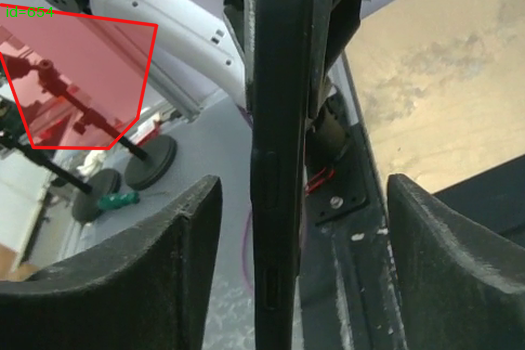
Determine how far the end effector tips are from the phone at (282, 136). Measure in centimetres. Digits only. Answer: 3.5
